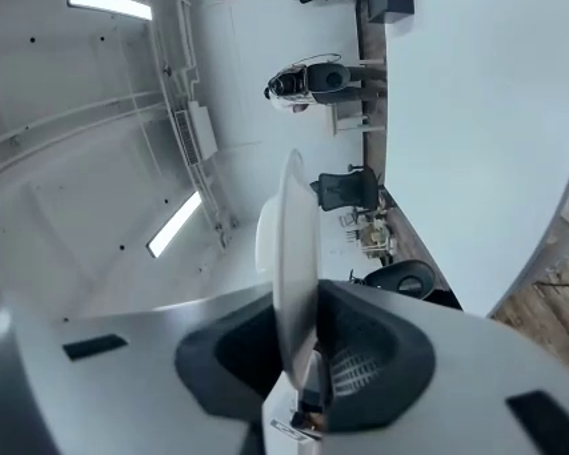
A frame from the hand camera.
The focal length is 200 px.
Query: please estimate depth for the point at x=249, y=87
Report lengths in metres.
Result: 2.7 metres from the camera.
Query: Is the point at x=372, y=249 in excess of 1.2 metres from the lens?
Result: yes
Query: How much distance separates the camera from the point at x=311, y=116? Report lengths in metres.
Result: Depth: 2.9 metres.
